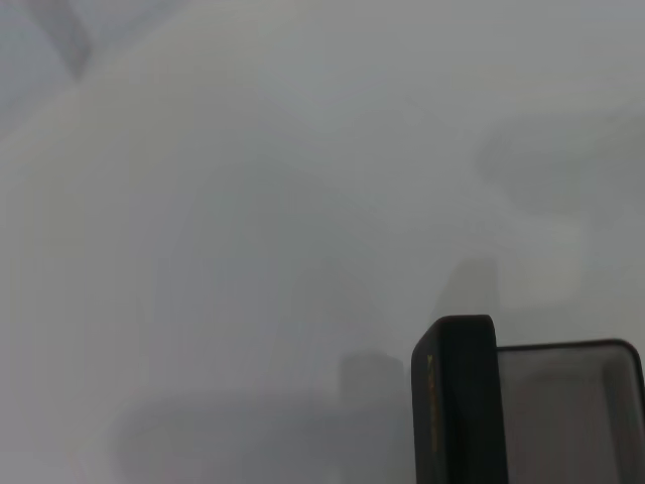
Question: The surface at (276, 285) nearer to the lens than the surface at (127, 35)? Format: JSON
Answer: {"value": true}

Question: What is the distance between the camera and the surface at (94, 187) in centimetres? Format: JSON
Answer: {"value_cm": 37.7}

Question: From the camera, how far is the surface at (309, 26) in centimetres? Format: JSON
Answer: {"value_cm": 39.5}

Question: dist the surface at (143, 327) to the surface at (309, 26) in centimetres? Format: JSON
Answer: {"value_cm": 21.4}

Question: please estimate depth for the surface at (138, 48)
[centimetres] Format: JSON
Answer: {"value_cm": 40.9}

